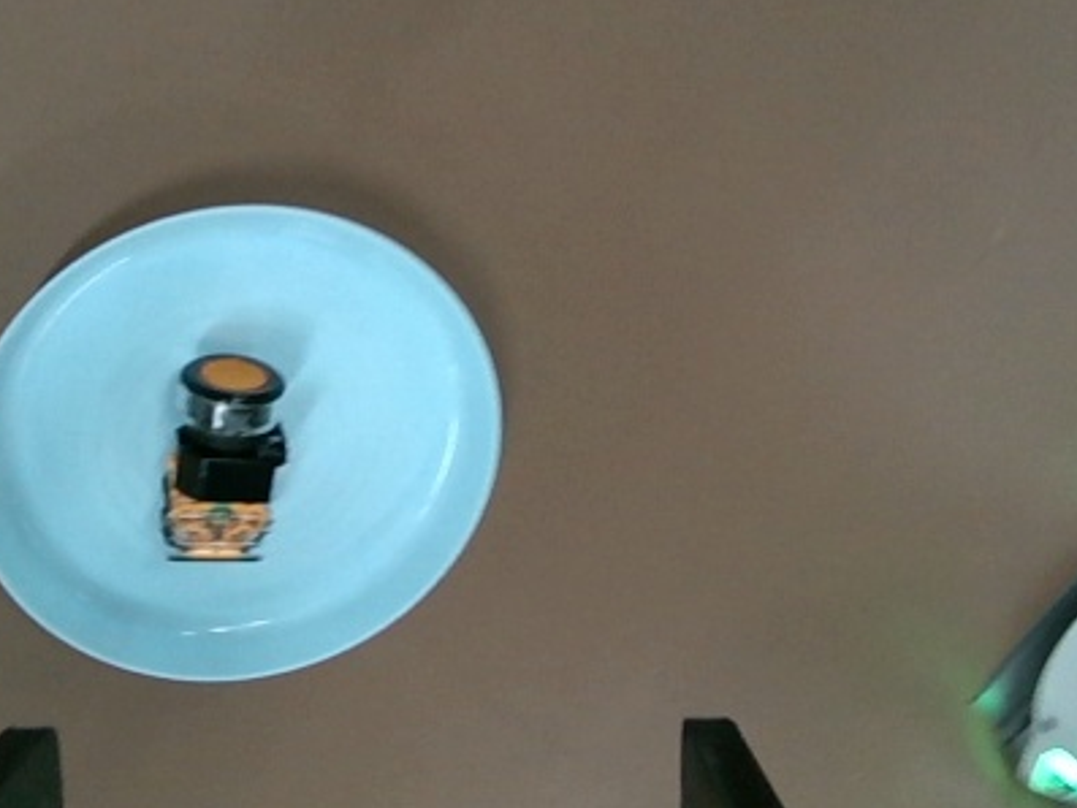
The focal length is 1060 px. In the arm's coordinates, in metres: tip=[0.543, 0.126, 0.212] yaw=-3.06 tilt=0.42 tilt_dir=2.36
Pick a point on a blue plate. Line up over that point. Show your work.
Blue plate: pixel (392, 410)
Spot straight below the gripper: (234, 289)
Offset right in the image ≈ 0.053 m
Offset up in the image ≈ -0.054 m
Image right, in the arm's axes = (cos(yaw), sin(yaw)) = (cos(-3.06), sin(-3.06)) = (-0.997, -0.082)
Image up, in the arm's axes = (-sin(yaw), cos(yaw)) = (0.082, -0.997)
Move = offset right * image right + offset up * image up = 0.053 * (-0.997, -0.082) + (-0.054) * (0.082, -0.997) = (-0.057, 0.049) m
Goal = tip + move = (0.543, 0.126) + (-0.057, 0.049) = (0.486, 0.175) m
Distance to move = sqrt((-0.057)^2 + 0.049^2) = 0.075 m
Already lined up (within 0.02 m)? 0.075 >= 0.02, so no
